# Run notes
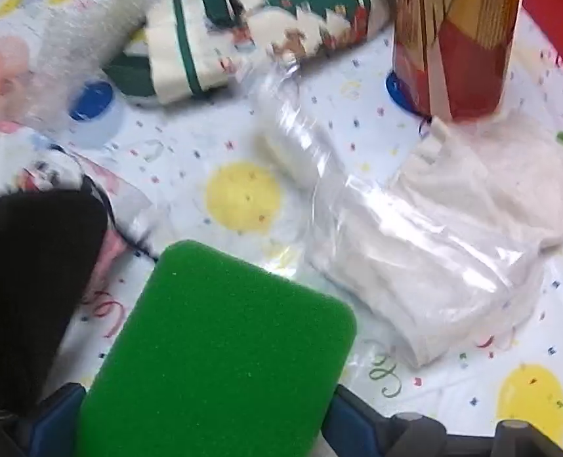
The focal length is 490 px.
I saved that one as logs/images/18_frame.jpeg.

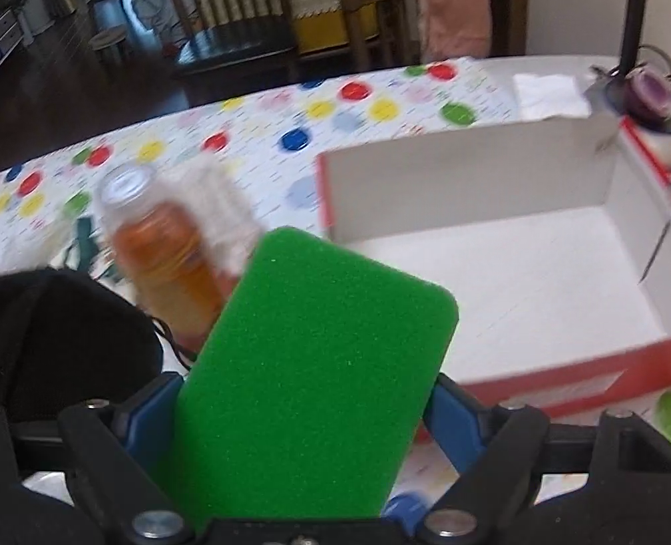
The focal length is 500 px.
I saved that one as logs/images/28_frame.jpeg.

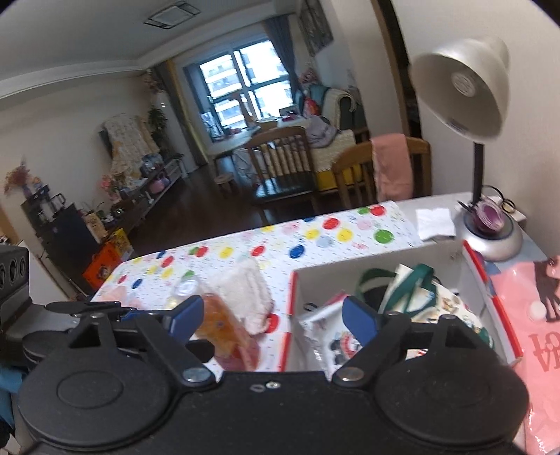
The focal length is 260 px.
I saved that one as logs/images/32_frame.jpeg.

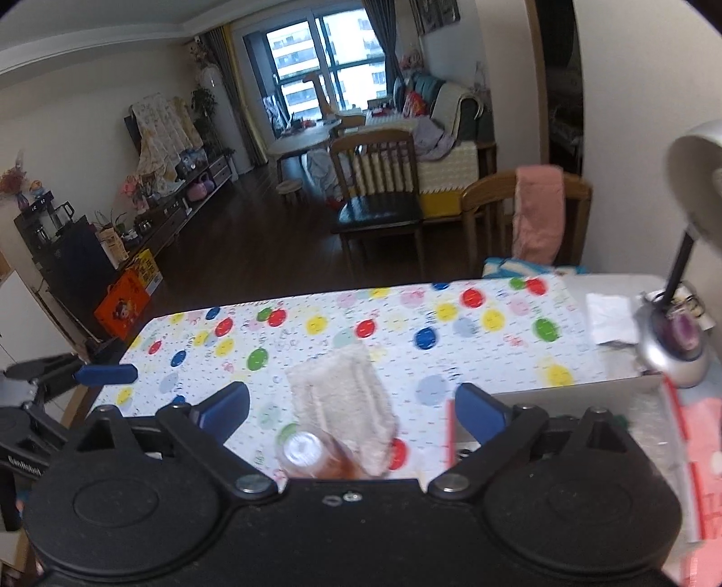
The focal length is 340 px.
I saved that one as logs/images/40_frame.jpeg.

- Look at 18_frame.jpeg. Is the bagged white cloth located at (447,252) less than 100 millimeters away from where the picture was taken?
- no
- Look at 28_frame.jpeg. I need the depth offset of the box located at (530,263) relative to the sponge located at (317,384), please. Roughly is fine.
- It's 274 millimeters farther away.
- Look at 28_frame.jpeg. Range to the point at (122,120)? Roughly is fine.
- Maybe 2126 millimeters.
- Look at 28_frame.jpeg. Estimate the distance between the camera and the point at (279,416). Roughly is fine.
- About 126 millimeters from the camera.
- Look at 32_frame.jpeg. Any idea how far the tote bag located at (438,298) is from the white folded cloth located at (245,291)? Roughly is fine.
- Looks like 367 millimeters.
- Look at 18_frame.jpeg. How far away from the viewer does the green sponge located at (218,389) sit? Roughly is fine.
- Roughly 126 millimeters from the viewpoint.
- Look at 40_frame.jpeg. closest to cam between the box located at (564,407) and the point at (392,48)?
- Closer: the box located at (564,407)
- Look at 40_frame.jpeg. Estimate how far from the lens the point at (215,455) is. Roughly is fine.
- 67 millimeters.
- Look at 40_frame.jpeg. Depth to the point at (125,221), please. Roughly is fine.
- The point at (125,221) sits about 2460 millimeters away.
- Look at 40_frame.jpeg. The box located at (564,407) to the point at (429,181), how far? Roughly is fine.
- The distance is about 1578 millimeters.
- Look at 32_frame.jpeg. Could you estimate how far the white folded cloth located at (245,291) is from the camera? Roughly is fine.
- Depth: 522 millimeters.
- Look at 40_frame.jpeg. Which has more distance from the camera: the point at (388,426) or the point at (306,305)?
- The point at (306,305) is the farther one.
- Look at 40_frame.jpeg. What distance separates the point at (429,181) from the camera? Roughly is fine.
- Depth: 1672 millimeters.
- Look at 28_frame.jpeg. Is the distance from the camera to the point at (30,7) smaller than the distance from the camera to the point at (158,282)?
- no
